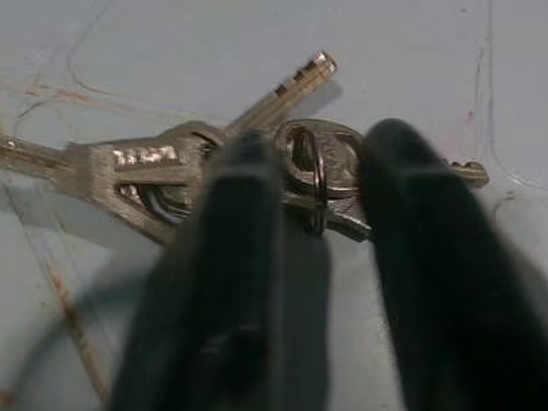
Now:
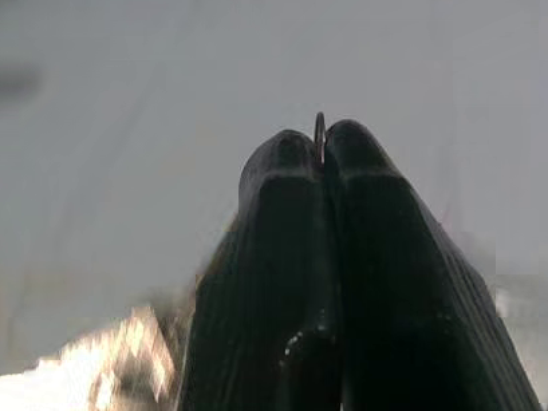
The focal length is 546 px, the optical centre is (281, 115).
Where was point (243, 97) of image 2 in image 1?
out of view
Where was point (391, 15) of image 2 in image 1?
out of view
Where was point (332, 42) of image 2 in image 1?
out of view
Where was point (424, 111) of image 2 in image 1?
out of view
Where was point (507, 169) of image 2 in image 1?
out of view
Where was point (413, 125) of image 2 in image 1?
out of view
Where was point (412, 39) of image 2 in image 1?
out of view
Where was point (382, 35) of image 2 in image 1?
out of view
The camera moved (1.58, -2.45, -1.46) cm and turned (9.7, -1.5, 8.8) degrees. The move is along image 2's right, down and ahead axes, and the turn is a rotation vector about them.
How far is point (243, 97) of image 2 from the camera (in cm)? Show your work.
Match in image 1: out of view, so can't triangulate
Estimated depth: about 19.8 cm
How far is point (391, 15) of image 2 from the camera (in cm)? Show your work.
Match in image 1: out of view, so can't triangulate
Estimated depth: about 26.4 cm
